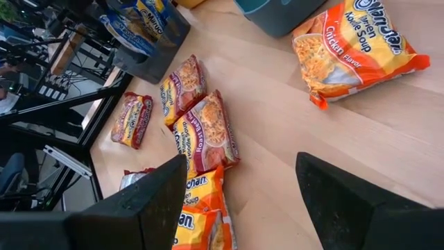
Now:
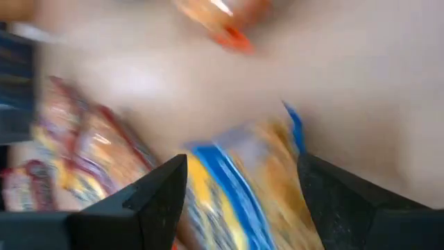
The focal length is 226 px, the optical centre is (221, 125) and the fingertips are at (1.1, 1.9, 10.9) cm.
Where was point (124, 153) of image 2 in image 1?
[219, 122]
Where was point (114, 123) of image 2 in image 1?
[221, 103]
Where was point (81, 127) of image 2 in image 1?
[200, 96]
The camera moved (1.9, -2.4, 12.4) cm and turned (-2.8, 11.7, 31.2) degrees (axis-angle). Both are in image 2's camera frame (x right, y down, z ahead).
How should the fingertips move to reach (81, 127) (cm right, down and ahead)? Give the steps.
In image 1: (200, 96)
Lens distortion: small
Corrected for the turn = (200, 96) rotated by (2.8, -11.7, -31.2) degrees = (138, 112)
Shift in x = 138 - 81 = 57 px
Pixels from centre = 138 - 221 = -83 px
Depth = (focal length · move right - pixels from centre · move ahead) / shift = (226 · 1.9 - (-83) · 12.4) / 57 = (429.4 - (-1029.2)) / 57 = 1458.6 / 57 = 25.6 cm
Right of the camera = (x - centre x) · depth / focal length = (81 - 221) · 25.6 / 226 = -15.9 cm
Down from the camera = (y - centre y) · depth / focal length = (127 - 125) · 25.6 / 226 = 0.2 cm
Offset = (right, down, depth) - fingertips = (-15.9, 0.2, 25.6) - (1.1, 1.9, 10.9) = (-17.0, -1.7, 14.7) cm
Between the fingers? no
